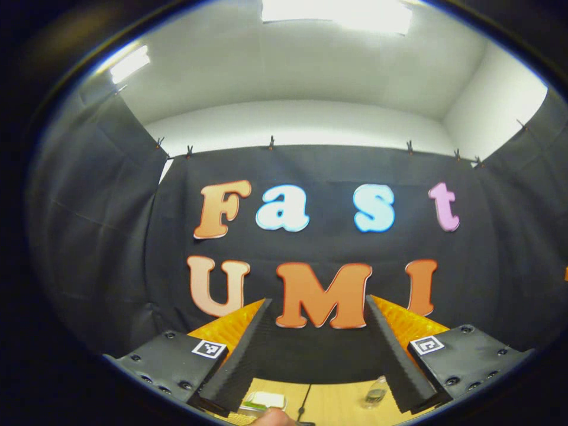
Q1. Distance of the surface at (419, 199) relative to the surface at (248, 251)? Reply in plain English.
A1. Roughly 78.1cm.

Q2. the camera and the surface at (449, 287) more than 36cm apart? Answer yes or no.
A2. Yes.

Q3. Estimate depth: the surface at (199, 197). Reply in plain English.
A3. 87.6cm, roughly.

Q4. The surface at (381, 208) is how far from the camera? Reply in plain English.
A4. 71.2cm or so.

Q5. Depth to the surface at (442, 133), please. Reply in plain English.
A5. The surface at (442, 133) sits about 149.3cm away.

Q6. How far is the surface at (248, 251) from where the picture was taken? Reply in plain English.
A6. Looks like 73.8cm.

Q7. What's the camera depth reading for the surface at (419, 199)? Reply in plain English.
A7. I'd estimate 68.3cm.

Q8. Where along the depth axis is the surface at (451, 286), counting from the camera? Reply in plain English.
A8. I'd say 50.2cm.

